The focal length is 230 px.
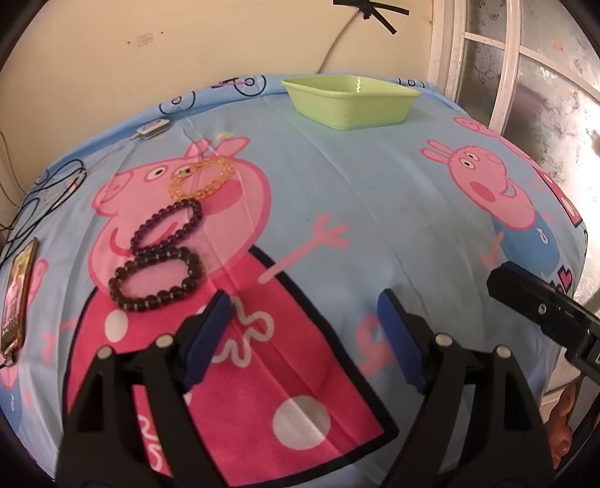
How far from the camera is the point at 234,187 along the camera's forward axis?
0.189m

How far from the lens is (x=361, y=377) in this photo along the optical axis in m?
0.092

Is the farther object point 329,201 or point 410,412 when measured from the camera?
point 329,201

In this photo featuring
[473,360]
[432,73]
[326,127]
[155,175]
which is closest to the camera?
[473,360]

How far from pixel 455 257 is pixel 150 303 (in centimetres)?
20.0

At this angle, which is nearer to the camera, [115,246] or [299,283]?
[299,283]

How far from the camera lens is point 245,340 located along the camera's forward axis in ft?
0.345

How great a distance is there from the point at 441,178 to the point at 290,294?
18.8cm

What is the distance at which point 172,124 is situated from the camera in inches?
13.64

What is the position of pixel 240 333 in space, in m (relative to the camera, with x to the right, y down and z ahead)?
(-0.031, 0.049, 0.108)

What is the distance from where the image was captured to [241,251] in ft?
0.468

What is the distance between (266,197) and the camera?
17.7 cm

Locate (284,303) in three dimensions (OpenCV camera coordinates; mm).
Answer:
(-9, 35, 119)

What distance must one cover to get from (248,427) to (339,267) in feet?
0.328

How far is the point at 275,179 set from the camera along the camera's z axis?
0.640ft

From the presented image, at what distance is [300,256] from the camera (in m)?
0.139

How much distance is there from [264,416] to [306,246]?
0.101 meters
